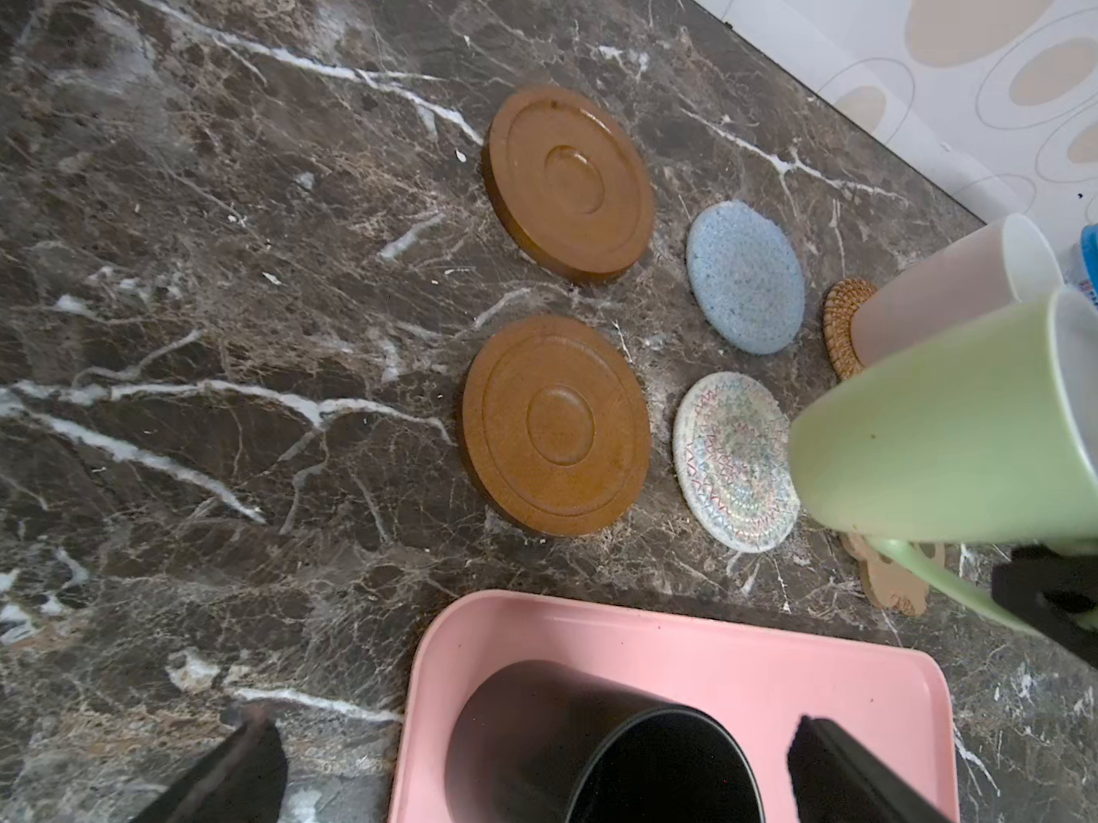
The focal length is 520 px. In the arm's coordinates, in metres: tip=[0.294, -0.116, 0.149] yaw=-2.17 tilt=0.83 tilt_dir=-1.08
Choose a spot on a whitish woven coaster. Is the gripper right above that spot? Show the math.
Whitish woven coaster: at (733, 461)
Spot straight below the gripper: (389, 664)
Gap right in the picture ≈ 0.199 m
Gap up in the picture ≈ 0.101 m
Picture right, in the arm's axes = (cos(yaw), sin(yaw)) = (cos(-2.17), sin(-2.17)) = (-0.564, -0.826)
Picture up, in the arm's axes = (-sin(yaw), cos(yaw)) = (0.826, -0.564)
Move = gap right * picture right + gap up * picture up = 0.199 * (-0.564, -0.826) + 0.101 * (0.826, -0.564) = (-0.029, -0.221) m
Target = tip + move = (0.294, -0.116) + (-0.029, -0.221) = (0.265, -0.337) m
Distance to move = sqrt((-0.029)^2 + (-0.221)^2) = 0.223 m
Lined up (within 0.02 m)? 0.223 >= 0.02, so no
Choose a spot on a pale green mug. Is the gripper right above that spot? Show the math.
Pale green mug: at (961, 443)
Spot straight below the gripper: (389, 664)
Gap right in the picture ≈ 0.163 m
Gap up in the picture ≈ 0.074 m
Picture right, in the arm's axes = (cos(yaw), sin(yaw)) = (cos(-2.17), sin(-2.17)) = (-0.564, -0.826)
Picture up, in the arm's axes = (-sin(yaw), cos(yaw)) = (0.826, -0.564)
Move = gap right * picture right + gap up * picture up = 0.163 * (-0.564, -0.826) + 0.074 * (0.826, -0.564) = (-0.031, -0.176) m
Target = tip + move = (0.294, -0.116) + (-0.031, -0.176) = (0.263, -0.292) m
Distance to move = sqrt((-0.031)^2 + (-0.176)^2) = 0.179 m
Lined up (within 0.02 m)? 0.179 >= 0.02, so no
